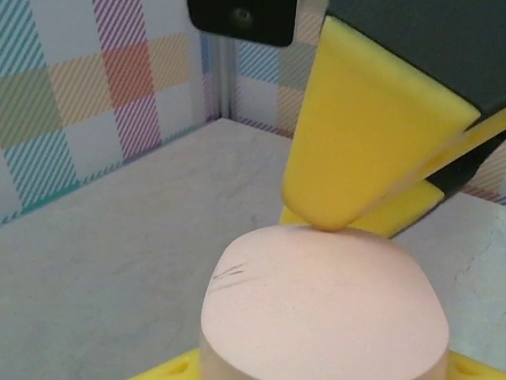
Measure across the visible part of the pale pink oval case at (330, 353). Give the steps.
True size ≈ 3.4 cm
Endpoints: (201, 353), (446, 353)
Apparent size = 446 − 201 = 245 px
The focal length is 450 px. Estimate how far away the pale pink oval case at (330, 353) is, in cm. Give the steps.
Depth = focal length × true size / apparent size = 450 × 3.4 / 245 = 6.2 cm
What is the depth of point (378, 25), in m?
0.085
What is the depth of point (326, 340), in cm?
6.1
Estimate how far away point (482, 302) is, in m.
0.514
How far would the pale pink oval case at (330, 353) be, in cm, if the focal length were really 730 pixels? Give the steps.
Depth = focal length × true size / apparent size = 730 × 3.4 / 245 = 10.1 cm
